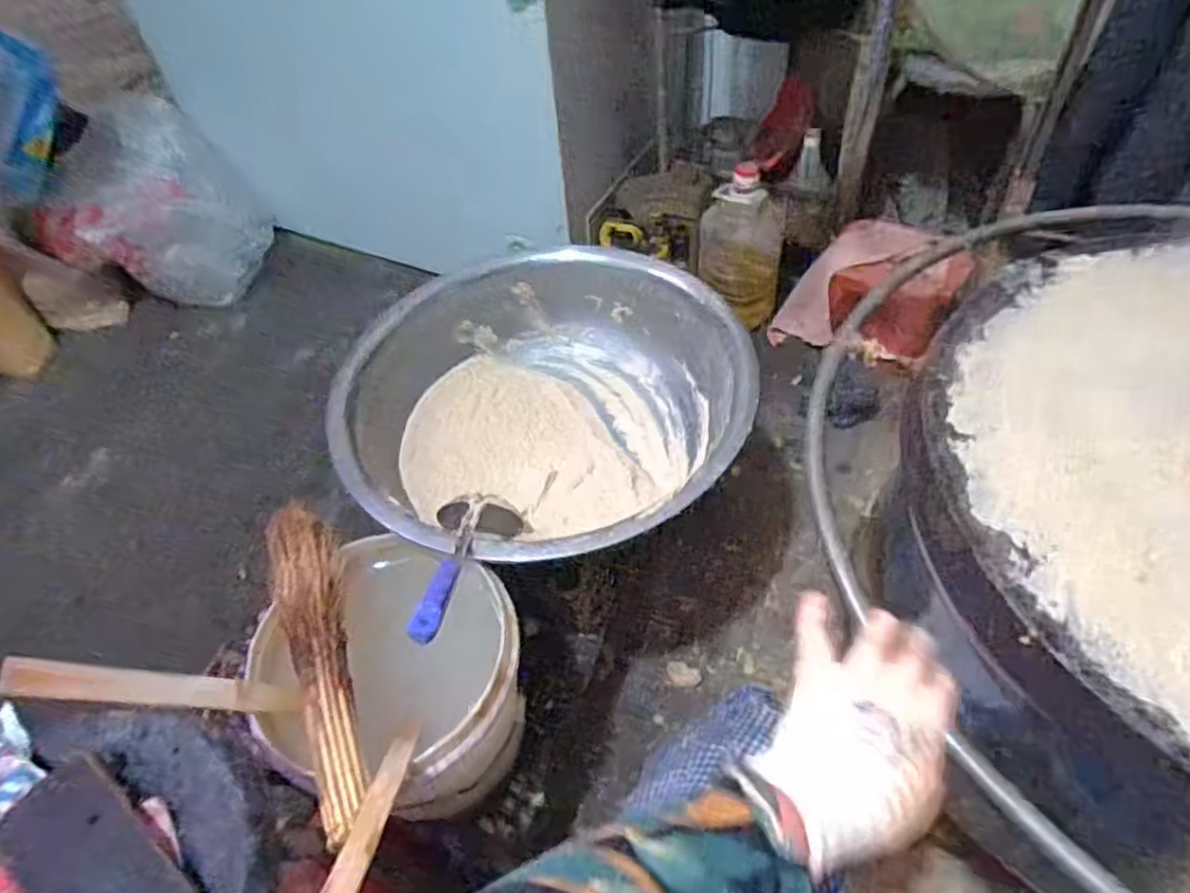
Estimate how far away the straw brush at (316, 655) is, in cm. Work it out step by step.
Edge pixels: (296, 502), (338, 850)
Actual span across the line of sight ≈ 33.2 cm
Apparent span = √((338 − 296)² + (850 − 502)²) = 351 px
Focal length ≈ 680 px
Distance = focal length × actual span ÷ apparent span = 680 × 33.2 ÷ 351 = 64.3 cm
